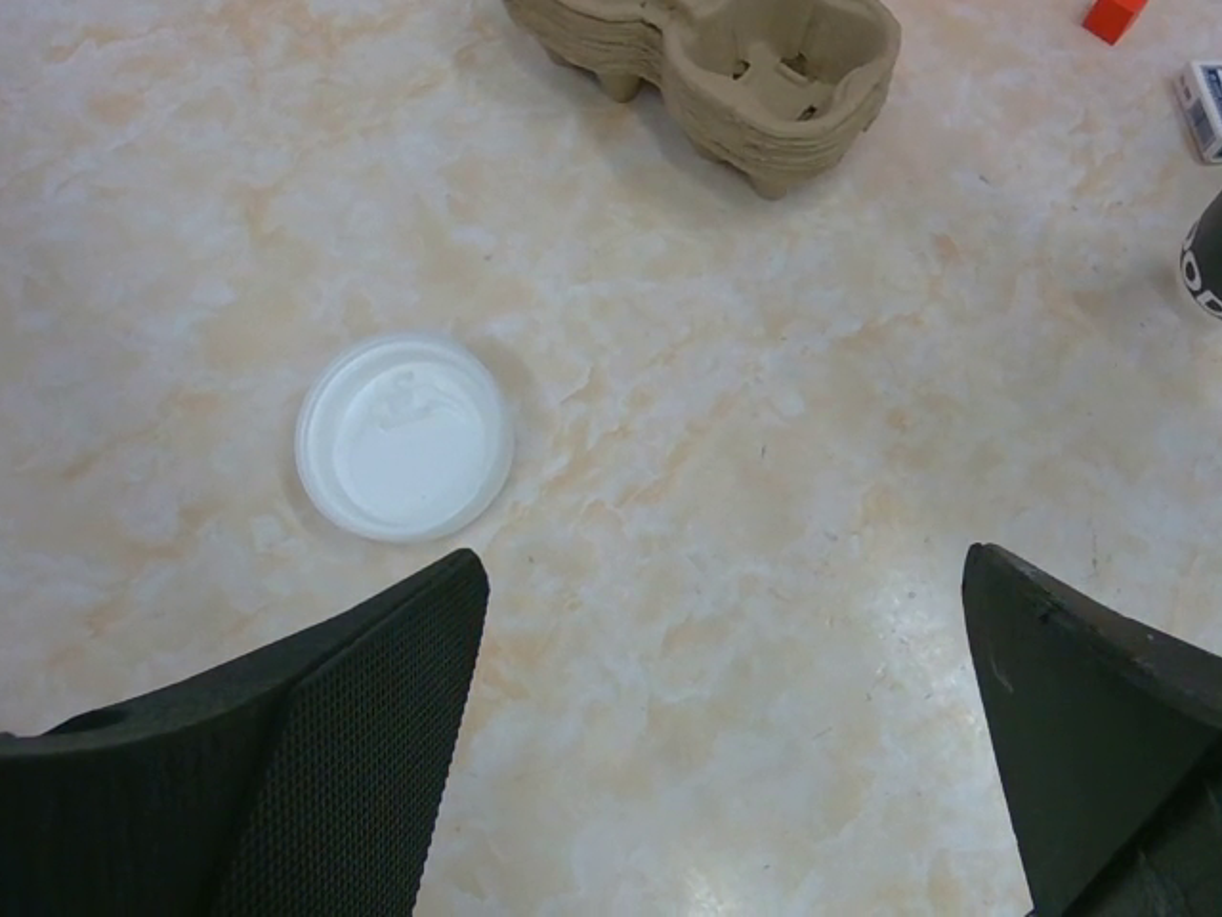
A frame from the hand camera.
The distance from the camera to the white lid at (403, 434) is 37.2 cm.
